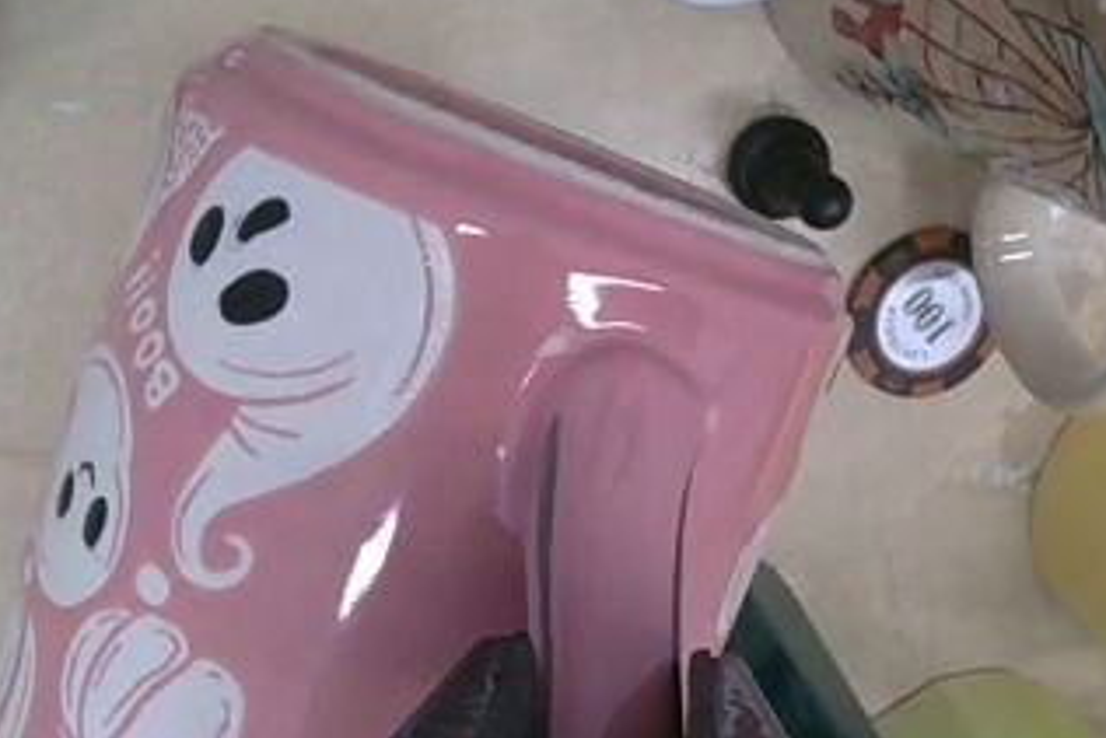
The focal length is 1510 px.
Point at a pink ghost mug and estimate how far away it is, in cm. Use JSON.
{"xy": [456, 372], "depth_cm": 14.5}
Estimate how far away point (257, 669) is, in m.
0.147
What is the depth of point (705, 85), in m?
0.298
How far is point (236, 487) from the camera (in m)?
0.151
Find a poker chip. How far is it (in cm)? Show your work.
Position in the image: (922, 316)
Edge pixels: (918, 232), (918, 396)
Size in pixels = 396 - 232 = 164 px
Actual size ~ 3.8 cm
Depth = focal length * actual size / size in pixels = 1510 * 3.8 / 164 = 35.0 cm
